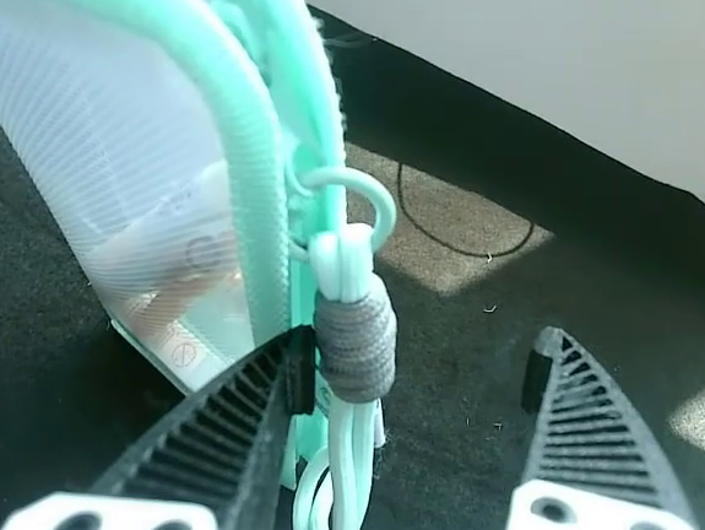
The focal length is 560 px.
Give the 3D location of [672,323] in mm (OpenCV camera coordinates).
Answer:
(207, 38, 368)

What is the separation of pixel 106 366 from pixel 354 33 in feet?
1.15

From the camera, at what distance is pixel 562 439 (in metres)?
0.09

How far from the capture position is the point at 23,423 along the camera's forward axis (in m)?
0.25

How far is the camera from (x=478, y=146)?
17.07 inches

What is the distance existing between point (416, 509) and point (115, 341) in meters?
0.17

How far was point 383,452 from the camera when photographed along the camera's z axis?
27.7 cm

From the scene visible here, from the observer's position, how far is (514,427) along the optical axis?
0.990 ft

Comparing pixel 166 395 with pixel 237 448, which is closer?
pixel 237 448

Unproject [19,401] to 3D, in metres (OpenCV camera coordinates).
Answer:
(-0.151, 0.062, 0.252)

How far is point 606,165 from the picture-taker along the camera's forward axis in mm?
452

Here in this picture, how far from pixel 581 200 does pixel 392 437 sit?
0.24m

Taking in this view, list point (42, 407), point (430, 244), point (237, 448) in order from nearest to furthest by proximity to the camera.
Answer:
point (237, 448), point (42, 407), point (430, 244)

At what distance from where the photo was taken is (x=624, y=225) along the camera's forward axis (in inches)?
16.30

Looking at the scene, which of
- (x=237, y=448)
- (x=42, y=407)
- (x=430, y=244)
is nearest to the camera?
(x=237, y=448)

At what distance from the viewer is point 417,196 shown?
386mm

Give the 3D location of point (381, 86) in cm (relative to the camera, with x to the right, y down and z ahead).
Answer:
(2.4, -14.5, 45.0)

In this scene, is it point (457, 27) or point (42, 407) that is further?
point (457, 27)

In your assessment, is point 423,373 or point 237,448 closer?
point 237,448

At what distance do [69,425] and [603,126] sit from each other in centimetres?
39.9

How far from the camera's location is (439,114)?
1.463 feet

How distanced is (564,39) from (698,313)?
0.21 metres

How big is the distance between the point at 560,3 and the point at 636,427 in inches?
13.97
